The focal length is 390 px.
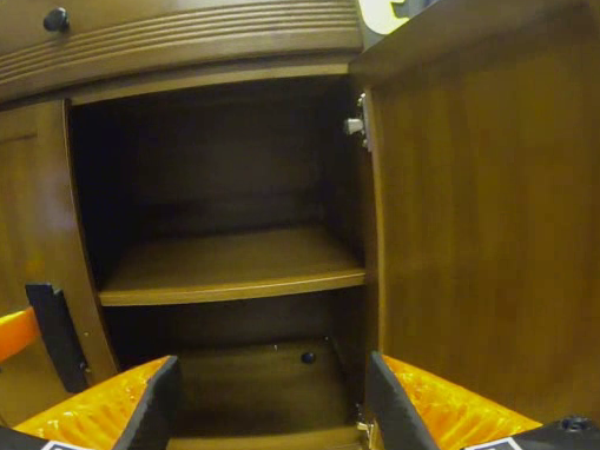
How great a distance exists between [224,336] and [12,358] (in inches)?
17.37

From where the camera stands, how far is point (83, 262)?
30.5cm

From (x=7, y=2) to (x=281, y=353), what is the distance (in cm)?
75.4

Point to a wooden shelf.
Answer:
(230, 265)

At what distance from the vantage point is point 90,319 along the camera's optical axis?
1.037 ft

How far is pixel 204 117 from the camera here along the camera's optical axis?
0.591m

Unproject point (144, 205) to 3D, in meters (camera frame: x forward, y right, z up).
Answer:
(0.610, -0.267, 0.036)

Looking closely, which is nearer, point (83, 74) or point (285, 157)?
point (83, 74)

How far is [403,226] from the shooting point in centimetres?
29.1

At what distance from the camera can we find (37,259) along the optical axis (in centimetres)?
29.9

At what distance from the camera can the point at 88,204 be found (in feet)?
1.099

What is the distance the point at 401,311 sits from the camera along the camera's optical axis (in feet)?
1.020

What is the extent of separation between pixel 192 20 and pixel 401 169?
229 millimetres

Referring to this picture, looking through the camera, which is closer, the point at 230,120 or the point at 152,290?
the point at 152,290

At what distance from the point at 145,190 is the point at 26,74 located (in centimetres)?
35.4

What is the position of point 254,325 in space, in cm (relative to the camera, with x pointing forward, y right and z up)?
(71.9, -8.8, -22.7)

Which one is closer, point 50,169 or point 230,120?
point 50,169

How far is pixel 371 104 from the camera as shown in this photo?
0.301m
